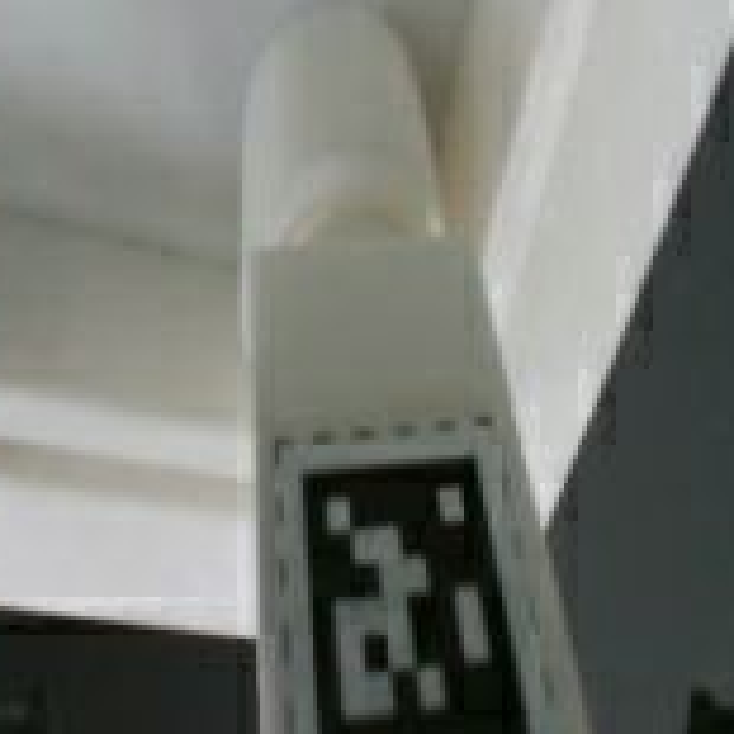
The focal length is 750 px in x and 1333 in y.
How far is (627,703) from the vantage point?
230 millimetres

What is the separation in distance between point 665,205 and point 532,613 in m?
0.055

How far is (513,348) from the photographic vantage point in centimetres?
12.6

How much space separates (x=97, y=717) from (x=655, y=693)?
0.533 ft

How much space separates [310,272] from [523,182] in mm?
34

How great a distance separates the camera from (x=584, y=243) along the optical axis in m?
0.119

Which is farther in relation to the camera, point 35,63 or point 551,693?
point 35,63

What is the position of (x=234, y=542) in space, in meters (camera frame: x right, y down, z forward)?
(-0.025, 0.019, 0.139)

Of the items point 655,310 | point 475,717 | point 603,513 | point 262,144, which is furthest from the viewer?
point 603,513

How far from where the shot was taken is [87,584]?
139 mm

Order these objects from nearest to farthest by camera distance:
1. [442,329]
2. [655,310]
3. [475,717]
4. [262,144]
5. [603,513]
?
1. [475,717]
2. [442,329]
3. [262,144]
4. [655,310]
5. [603,513]

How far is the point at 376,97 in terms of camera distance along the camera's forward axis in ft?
0.380

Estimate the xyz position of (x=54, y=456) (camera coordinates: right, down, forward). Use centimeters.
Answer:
(-5.4, 0.9, 12.7)

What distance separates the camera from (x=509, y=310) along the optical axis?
0.402 feet

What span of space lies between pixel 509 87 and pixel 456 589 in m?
0.050

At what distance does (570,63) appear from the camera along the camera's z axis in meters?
0.104

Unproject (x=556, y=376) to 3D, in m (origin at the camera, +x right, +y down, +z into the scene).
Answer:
(0.032, 0.001, 0.130)

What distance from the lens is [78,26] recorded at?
4.86 inches

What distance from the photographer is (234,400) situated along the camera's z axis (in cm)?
13.1

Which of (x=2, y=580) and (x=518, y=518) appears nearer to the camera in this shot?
(x=518, y=518)

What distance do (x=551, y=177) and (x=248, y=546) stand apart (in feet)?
0.217

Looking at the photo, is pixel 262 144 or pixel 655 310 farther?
pixel 655 310

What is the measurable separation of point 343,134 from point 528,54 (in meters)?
0.027
